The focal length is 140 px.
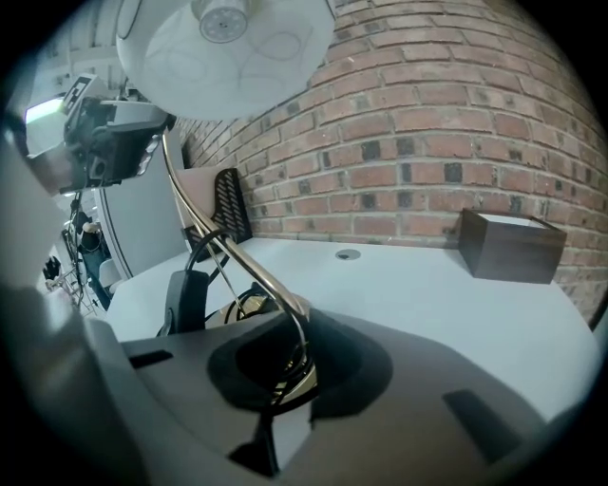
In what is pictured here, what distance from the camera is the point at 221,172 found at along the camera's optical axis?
0.476 m

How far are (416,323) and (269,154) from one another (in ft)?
1.779

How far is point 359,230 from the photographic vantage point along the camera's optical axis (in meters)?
0.366

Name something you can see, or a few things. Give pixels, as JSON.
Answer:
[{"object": "black cord", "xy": [205, 256]}]

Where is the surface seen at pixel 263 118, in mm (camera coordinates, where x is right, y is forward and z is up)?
(-136, 375, 405)

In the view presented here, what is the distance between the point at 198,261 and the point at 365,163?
590mm

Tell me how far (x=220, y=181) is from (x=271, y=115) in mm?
299

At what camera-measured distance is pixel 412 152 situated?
23.3cm

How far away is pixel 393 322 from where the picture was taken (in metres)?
0.148

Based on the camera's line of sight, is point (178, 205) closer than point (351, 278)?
No

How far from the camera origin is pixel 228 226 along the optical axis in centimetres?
52.4

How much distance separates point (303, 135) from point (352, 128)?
0.446ft

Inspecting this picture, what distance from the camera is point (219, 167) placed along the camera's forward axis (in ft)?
1.572

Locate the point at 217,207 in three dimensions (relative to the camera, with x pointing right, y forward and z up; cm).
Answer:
(-32.9, 48.1, 12.8)

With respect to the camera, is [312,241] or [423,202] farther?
[312,241]

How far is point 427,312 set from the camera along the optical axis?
14.1cm

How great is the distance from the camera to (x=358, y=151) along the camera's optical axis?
292 millimetres

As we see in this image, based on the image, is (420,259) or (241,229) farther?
(241,229)
